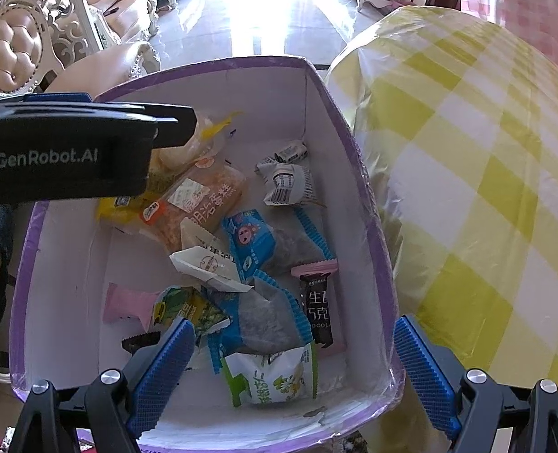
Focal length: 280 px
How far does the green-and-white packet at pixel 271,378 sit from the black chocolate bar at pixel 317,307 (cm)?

Just about 7.3cm.

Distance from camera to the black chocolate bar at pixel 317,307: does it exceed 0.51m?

no

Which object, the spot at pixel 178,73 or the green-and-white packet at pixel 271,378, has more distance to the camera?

That would be the spot at pixel 178,73.

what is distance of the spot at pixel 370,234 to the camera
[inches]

Depth: 6.2in.

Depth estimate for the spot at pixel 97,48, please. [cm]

The spot at pixel 97,48 sits about 105.7cm away.

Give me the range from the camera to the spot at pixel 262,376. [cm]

That's 18.8cm.

